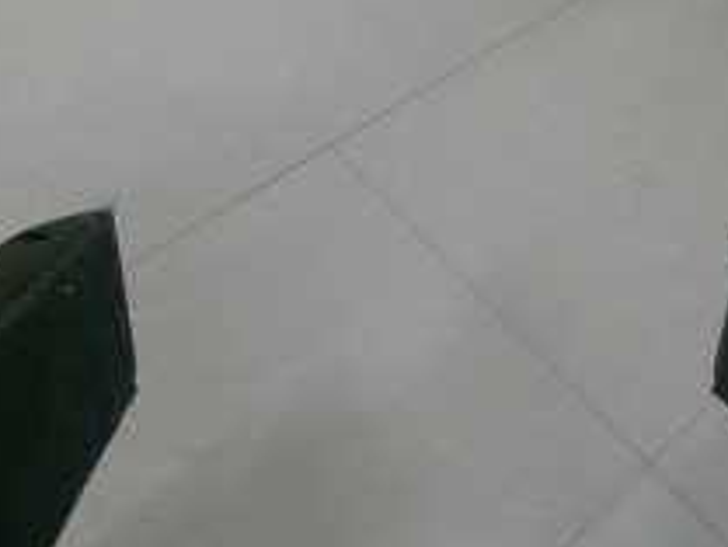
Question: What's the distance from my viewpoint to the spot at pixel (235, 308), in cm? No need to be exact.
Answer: The distance between the lens and the spot at pixel (235, 308) is 14 cm.

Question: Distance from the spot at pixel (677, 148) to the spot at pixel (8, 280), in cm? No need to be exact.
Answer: The real-world distance between the spot at pixel (8, 280) and the spot at pixel (677, 148) is approximately 15 cm.

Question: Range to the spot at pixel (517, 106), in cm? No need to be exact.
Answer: The spot at pixel (517, 106) has a depth from the camera of 18 cm.

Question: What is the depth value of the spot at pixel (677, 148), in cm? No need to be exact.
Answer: The spot at pixel (677, 148) has a depth from the camera of 17 cm.

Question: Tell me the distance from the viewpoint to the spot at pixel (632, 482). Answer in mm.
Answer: The z-distance from the camera to the spot at pixel (632, 482) is 131 mm.

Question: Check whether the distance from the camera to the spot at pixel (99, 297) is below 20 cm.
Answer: Yes

